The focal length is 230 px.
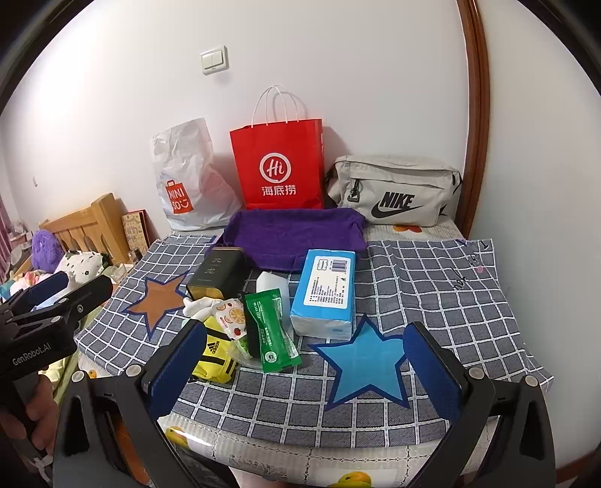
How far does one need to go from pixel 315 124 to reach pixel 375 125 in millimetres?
206

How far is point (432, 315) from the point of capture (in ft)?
1.158

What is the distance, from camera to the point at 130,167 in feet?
2.372

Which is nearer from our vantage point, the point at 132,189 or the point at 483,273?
the point at 483,273

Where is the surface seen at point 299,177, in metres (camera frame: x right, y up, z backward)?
(-0.016, 0.205, -0.587)

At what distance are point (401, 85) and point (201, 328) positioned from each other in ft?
2.409

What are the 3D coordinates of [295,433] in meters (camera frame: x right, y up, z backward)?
(-0.012, -0.222, -0.226)

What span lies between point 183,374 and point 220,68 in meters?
0.781

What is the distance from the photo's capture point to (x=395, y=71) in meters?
0.469

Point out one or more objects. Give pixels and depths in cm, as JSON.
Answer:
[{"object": "folded purple towel", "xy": [297, 235], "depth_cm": 58.5}, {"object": "fruit-print packet", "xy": [230, 317], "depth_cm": 32.0}, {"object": "grey Nike bag", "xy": [394, 192], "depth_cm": 55.0}, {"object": "green wipes pack", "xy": [271, 327], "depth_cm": 32.1}, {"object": "blue tissue pack", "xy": [326, 293], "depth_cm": 35.0}, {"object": "dark tin box", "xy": [218, 276], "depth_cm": 39.2}]

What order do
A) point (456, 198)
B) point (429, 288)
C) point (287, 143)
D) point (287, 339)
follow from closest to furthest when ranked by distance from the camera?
1. point (287, 339)
2. point (429, 288)
3. point (287, 143)
4. point (456, 198)

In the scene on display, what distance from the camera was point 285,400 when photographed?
0.271m

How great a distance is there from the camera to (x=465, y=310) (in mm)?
345

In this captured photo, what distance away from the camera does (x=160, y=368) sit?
6.6 centimetres

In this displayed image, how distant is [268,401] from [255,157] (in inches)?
21.85

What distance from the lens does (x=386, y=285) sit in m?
0.416

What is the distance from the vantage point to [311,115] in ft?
1.933

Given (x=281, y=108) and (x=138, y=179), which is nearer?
(x=281, y=108)
